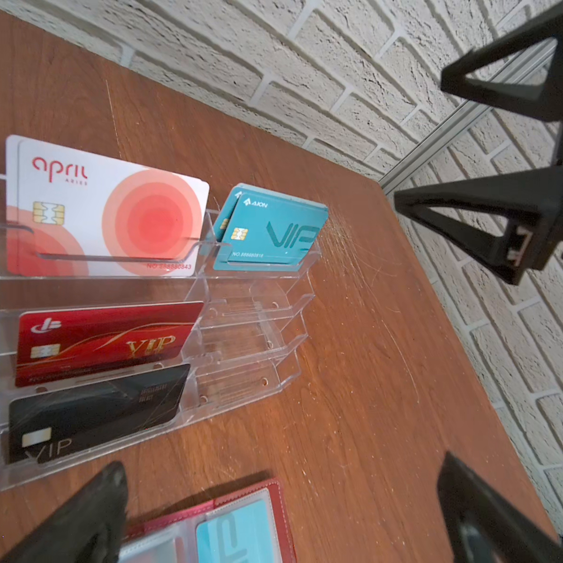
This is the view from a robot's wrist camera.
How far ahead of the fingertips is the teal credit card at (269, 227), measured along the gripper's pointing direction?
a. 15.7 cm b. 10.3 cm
a. 15.7 cm
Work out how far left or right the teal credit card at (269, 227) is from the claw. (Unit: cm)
left: 0.8 cm
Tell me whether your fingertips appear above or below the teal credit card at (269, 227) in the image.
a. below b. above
a. below
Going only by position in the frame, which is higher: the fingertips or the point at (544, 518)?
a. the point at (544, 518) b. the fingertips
b. the fingertips
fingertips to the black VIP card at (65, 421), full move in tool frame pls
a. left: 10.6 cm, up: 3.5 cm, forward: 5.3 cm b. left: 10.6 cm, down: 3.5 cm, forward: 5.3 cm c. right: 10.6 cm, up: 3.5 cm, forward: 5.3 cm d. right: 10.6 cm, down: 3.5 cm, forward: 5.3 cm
b. left: 10.6 cm, down: 3.5 cm, forward: 5.3 cm
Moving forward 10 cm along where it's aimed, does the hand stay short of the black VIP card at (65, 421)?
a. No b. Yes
a. No
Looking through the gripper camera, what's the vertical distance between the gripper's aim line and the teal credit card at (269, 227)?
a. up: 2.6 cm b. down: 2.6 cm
a. up: 2.6 cm
